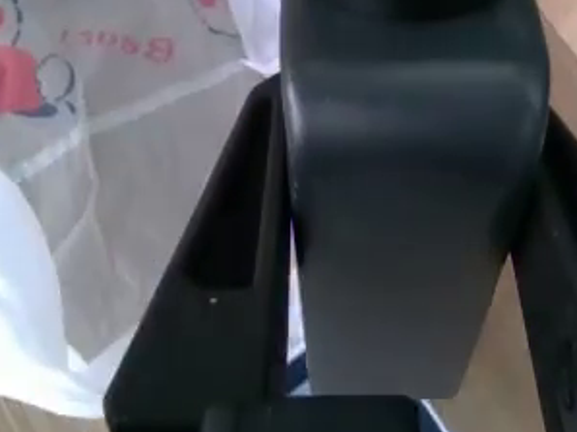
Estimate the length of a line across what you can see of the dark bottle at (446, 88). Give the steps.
True span ≈ 3.3 cm
Opposite edges: (283, 88), (546, 88)
Apparent span = 546 - 283 = 263 px
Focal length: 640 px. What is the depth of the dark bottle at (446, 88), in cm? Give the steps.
Depth = focal length * true span / apparent span = 640 * 3.3 / 263 = 8.0 cm
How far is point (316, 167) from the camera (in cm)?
8.4
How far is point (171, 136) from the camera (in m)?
0.359
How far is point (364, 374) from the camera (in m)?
0.131
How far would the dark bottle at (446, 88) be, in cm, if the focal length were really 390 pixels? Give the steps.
Depth = focal length * true span / apparent span = 390 * 3.3 / 263 = 4.9 cm
